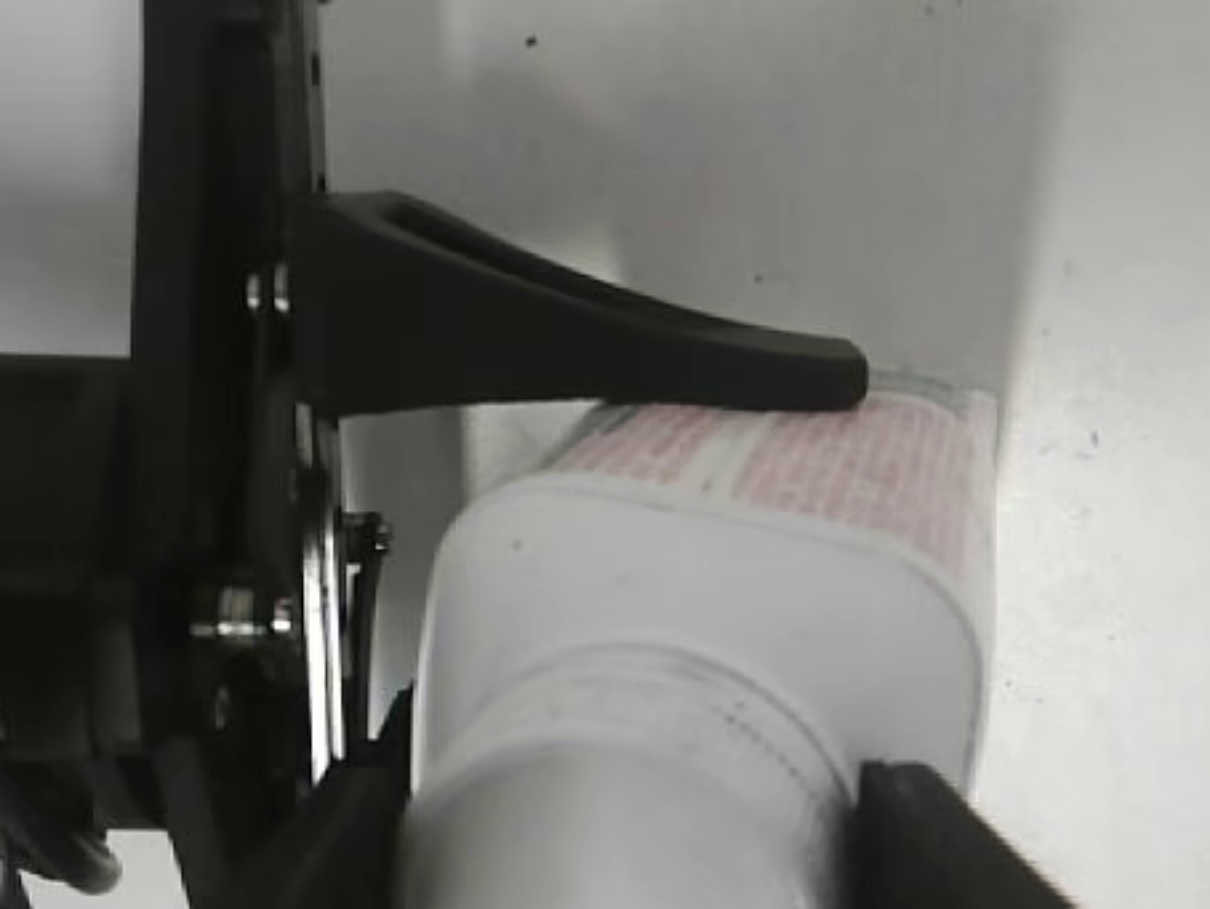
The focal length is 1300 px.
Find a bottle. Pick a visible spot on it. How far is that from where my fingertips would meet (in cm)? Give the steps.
Where the fingertips would meet: at (630, 865), depth ≈ 12.1 cm
Bottle: at (718, 611), depth ≈ 11.5 cm
Forward = object depth − fingertip depth = 11.5 − 12.1 = -0.6 cm
Right of the fingertips ≈ 0.8 cm
Down from the fingertips ≈ -2.4 cm
Straight-line distance = √(forward² + right² + down²) = √((-0.6)² + 0.8² + (-2.4)²) = 2.6 cm
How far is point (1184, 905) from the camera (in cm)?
22.1
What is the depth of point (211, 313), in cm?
15.3
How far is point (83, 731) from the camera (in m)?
0.14
